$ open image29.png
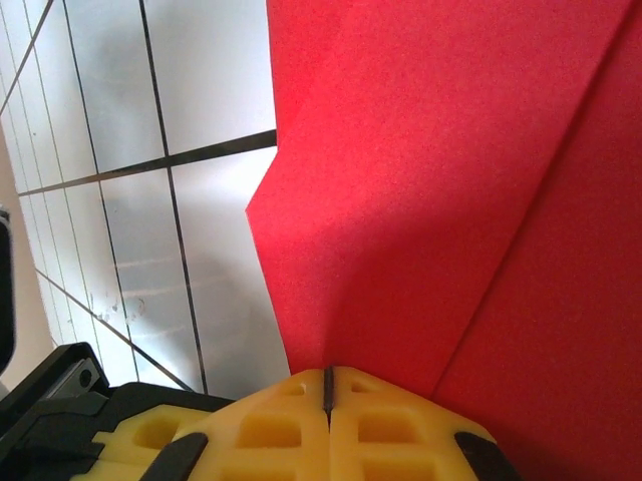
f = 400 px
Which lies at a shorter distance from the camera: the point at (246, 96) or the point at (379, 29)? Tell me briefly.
the point at (379, 29)
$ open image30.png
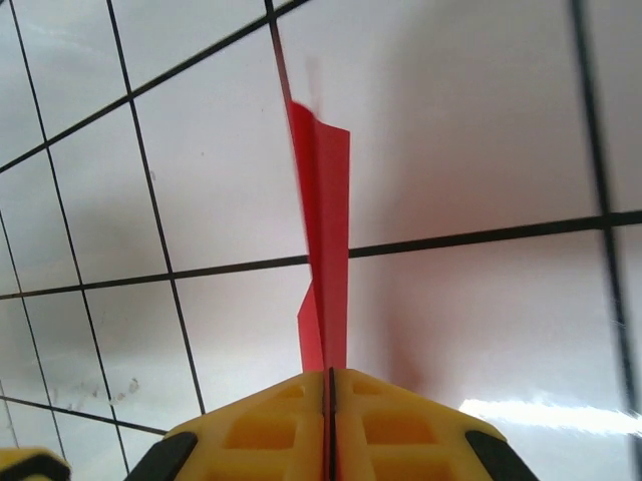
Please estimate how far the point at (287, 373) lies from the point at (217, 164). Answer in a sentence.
My estimate is 105 mm.
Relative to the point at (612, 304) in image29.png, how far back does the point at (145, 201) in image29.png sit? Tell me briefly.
By about 121 mm.
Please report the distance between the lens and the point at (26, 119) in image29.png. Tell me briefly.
Approximately 356 mm.
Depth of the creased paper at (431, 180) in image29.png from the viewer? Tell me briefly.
Somewhere near 65 mm.
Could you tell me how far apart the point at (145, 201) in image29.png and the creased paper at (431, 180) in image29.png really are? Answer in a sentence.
It's about 143 mm.
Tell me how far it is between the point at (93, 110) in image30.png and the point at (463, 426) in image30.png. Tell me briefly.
Approximately 255 mm.
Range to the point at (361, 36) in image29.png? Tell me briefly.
69 mm, roughly.
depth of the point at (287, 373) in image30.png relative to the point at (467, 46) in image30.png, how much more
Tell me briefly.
Approximately 64 mm.
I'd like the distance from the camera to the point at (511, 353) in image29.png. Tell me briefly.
Somewhere near 63 mm.
